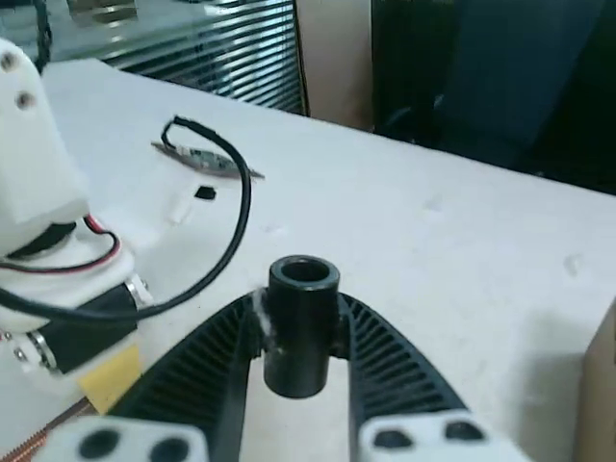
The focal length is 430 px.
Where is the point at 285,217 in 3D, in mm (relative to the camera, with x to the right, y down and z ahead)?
(-26, -12, 356)

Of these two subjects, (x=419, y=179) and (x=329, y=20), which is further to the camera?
(x=329, y=20)

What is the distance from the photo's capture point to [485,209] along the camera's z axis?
1.213 ft

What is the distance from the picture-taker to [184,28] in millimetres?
911

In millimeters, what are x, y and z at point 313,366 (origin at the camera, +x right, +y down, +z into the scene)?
(-1, 39, 125)

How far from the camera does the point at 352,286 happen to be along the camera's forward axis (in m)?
0.293

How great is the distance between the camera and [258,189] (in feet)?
1.278

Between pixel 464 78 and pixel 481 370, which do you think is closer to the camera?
pixel 481 370

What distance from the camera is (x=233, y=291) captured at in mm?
288

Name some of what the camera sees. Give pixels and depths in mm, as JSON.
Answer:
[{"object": "black sleeve", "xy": [300, 332], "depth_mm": 119}]

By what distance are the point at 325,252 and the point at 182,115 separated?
0.976 feet

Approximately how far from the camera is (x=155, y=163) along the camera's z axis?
0.422 m

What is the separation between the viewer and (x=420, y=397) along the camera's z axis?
8.8cm

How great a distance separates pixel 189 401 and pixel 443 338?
0.201 meters

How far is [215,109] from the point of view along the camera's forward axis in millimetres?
531

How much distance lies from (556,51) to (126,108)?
1.558 feet

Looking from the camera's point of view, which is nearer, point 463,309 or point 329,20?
point 463,309

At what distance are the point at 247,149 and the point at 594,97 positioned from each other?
16.96 inches
